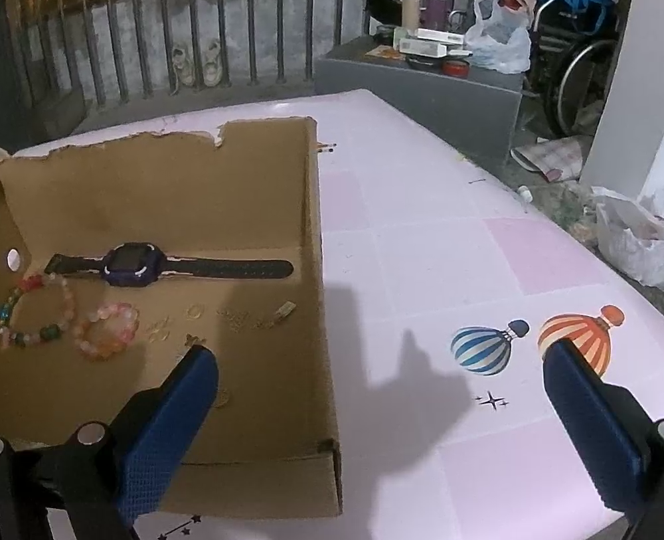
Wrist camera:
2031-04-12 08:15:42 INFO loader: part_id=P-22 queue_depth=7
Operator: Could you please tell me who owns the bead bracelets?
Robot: Can't tell from the photo.
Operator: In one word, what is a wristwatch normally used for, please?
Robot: Timekeeping
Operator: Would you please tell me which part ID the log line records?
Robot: The log line records the part ID P-22.
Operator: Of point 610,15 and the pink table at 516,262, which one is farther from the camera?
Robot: point 610,15
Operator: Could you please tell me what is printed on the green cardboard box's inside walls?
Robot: The cardboard box is actually brown, and its inside walls look plain.
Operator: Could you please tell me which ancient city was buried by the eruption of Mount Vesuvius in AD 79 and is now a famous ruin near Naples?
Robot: Pompeii
